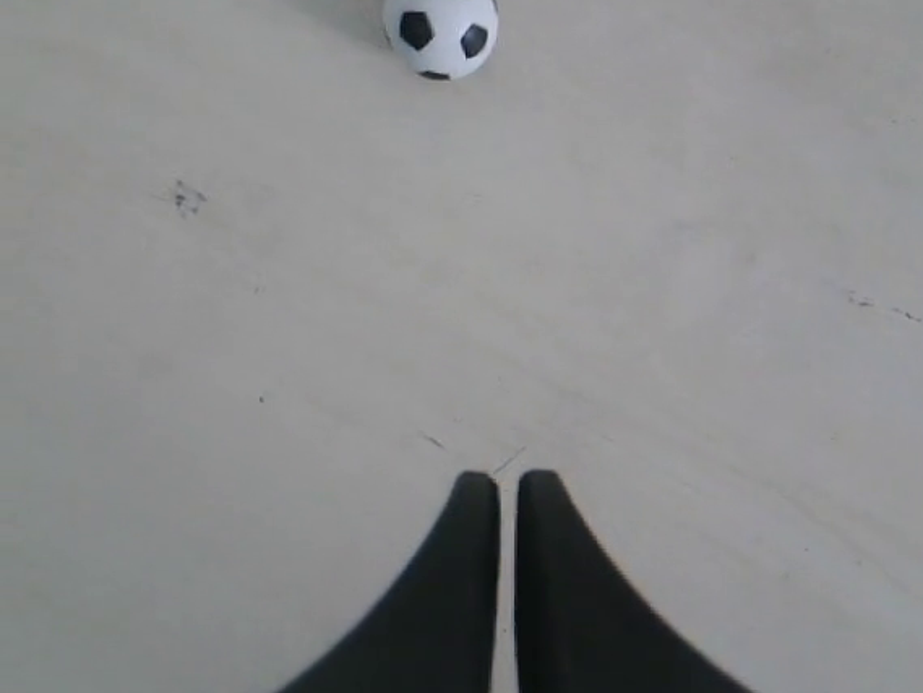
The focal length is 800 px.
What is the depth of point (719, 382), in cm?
26.7
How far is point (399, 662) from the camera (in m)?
0.07
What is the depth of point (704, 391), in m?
0.27
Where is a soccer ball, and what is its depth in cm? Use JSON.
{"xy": [442, 20], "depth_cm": 23.5}
